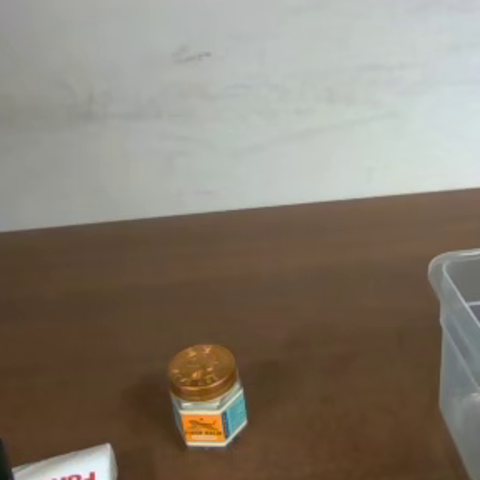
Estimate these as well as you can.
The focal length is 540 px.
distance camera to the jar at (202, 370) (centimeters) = 29.8
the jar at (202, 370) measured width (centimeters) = 3.9
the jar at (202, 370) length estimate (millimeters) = 58
